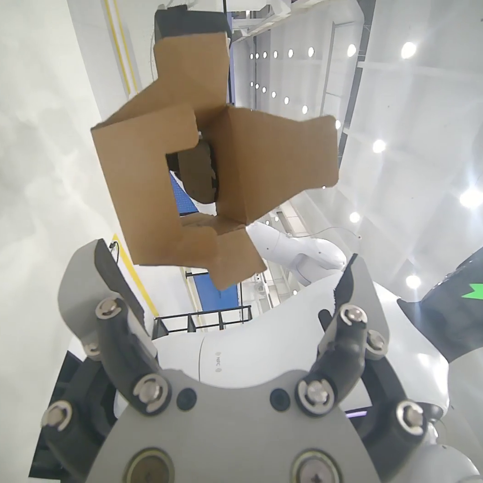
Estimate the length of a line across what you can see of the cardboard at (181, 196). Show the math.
Real span ≈ 11.7 cm
Edges: (133, 260), (249, 109)
Span in the image = √((249 − 133)² + (260 − 109)²) = 190 px
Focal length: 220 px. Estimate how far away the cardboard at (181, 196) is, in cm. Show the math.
Distance = focal length × real span / span in the image = 220 × 11.7 / 190 = 13.5 cm
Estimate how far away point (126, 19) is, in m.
2.045
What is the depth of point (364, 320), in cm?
7.9
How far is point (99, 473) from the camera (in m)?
0.042
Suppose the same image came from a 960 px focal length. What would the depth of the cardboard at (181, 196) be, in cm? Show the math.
Distance = focal length × real span / span in the image = 960 × 11.7 / 190 = 59.1 cm
